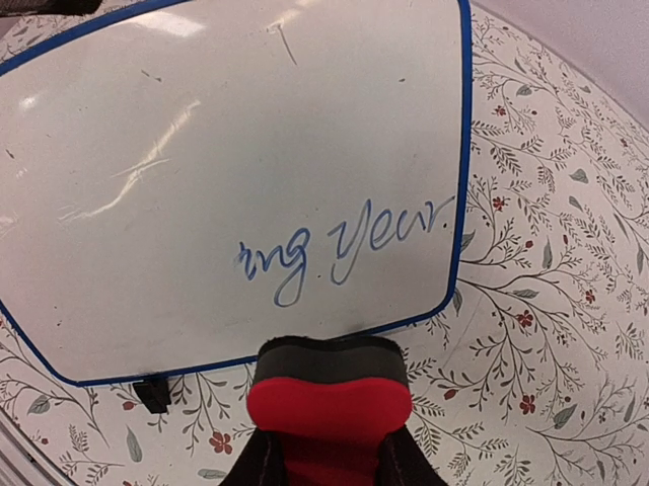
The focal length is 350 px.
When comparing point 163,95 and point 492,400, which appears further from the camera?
point 492,400

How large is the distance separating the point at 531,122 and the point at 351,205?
0.937ft

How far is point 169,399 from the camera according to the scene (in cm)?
21.9

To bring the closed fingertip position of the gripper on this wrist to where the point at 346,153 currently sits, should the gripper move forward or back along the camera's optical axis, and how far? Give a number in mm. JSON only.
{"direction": "forward", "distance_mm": 61}

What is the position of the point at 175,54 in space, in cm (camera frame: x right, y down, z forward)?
(-5.9, -7.4, 11.4)

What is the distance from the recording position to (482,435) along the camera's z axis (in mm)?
229

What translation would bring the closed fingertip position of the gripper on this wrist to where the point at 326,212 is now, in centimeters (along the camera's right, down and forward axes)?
(-0.2, -6.7, 7.6)

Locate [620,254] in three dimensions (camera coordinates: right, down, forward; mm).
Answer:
(325, 15, 287)

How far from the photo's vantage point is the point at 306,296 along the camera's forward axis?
0.641 feet

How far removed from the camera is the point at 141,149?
13.1cm

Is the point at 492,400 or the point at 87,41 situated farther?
the point at 492,400

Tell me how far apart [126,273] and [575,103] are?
1.651 feet

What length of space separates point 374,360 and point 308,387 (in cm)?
1.6

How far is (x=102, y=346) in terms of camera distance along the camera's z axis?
18.3 cm

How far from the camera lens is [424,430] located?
22.9 cm

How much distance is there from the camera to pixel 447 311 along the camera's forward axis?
10.08 inches

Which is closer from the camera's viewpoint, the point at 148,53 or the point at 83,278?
the point at 148,53

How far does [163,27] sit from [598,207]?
1.364ft

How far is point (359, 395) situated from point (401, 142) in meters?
0.122

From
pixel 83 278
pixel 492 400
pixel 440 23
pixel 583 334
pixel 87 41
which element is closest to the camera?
pixel 87 41

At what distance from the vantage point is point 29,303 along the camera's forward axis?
154mm

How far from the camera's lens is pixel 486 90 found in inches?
12.79

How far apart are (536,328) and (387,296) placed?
15.9cm

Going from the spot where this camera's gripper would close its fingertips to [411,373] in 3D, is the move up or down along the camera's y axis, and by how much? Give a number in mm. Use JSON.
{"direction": "down", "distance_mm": 46}

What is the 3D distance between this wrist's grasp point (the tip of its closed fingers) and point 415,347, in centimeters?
16.9

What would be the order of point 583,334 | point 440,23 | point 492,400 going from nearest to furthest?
point 440,23 < point 492,400 < point 583,334

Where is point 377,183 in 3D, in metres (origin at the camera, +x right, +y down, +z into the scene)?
(0.025, -0.028, 0.167)
